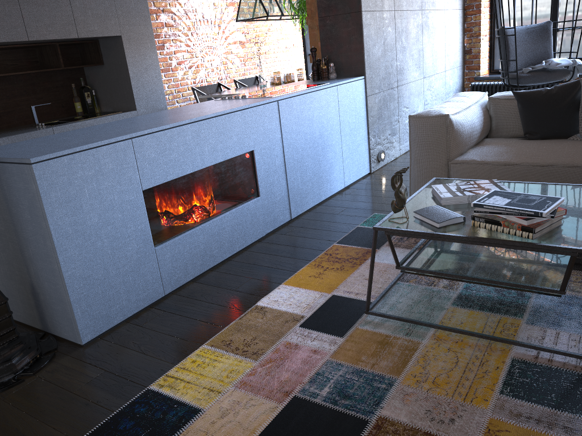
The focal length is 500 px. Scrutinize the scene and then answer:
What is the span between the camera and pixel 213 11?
6.87 m

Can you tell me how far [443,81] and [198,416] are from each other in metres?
5.20

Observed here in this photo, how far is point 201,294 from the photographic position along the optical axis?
2.56 meters

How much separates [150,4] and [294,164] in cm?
376

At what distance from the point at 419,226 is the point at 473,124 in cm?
159

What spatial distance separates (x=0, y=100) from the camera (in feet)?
15.3

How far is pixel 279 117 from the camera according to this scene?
3.25 metres

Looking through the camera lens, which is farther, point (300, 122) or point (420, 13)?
point (420, 13)

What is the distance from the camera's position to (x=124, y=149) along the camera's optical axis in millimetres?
2273

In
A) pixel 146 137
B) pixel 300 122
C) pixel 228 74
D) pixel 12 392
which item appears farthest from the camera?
pixel 228 74

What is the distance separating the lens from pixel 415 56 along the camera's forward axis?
16.7 feet

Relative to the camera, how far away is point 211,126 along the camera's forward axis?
8.95ft

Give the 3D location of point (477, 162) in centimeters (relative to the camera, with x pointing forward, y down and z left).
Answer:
(305, -36, -113)

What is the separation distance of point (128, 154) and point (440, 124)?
185cm

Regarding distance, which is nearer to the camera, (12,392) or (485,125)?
(12,392)

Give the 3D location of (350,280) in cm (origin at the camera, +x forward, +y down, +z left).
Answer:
(251, 29, -30)

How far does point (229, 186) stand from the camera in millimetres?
2933

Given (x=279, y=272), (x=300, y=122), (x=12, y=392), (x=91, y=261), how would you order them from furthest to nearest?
1. (x=300, y=122)
2. (x=279, y=272)
3. (x=91, y=261)
4. (x=12, y=392)

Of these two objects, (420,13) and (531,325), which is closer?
(531,325)

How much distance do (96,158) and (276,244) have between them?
127 centimetres

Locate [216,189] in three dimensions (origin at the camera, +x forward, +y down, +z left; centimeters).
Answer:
(284, -18, 42)

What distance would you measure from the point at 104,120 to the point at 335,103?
2.33 meters

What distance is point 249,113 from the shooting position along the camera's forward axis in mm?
2992
